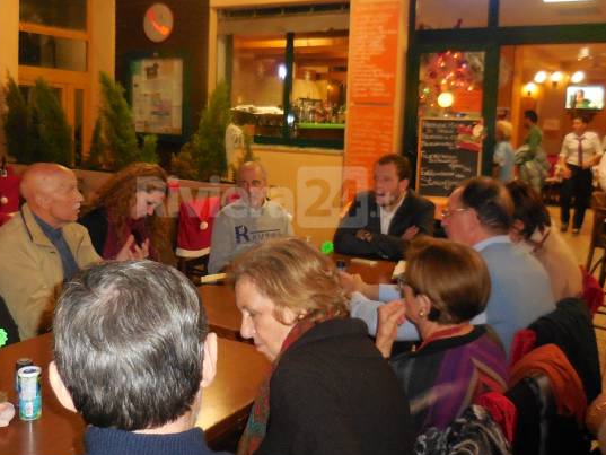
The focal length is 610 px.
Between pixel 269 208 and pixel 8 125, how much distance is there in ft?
17.6

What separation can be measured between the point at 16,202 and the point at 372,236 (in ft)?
12.8

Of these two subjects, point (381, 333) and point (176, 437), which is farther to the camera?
point (381, 333)

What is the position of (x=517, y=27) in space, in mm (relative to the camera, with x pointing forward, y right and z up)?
(6414, 2233, 2088)

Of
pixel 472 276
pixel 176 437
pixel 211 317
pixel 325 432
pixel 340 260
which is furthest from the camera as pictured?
pixel 340 260

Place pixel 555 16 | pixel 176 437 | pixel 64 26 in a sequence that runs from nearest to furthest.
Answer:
pixel 176 437 < pixel 555 16 < pixel 64 26

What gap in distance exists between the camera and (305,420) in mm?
1297

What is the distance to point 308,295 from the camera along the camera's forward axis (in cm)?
167

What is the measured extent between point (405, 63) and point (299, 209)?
85.3 inches

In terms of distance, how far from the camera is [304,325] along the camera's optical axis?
1.64 meters

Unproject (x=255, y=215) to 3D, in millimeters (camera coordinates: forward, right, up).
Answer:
(3829, -298, 79)

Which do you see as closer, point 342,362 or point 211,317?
point 342,362

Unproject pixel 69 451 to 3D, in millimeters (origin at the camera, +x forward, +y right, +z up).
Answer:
(1555, -592, -564)

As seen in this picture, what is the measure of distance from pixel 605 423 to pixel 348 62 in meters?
5.77

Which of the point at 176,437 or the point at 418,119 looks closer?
the point at 176,437

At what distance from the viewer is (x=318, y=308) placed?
167 centimetres

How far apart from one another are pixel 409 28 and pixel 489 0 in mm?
877

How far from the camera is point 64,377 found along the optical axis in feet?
3.09

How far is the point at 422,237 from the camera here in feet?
7.32

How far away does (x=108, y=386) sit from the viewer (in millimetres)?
910

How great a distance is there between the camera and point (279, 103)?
8.16 meters

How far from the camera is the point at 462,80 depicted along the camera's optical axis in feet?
22.2

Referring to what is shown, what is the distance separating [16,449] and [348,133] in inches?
233
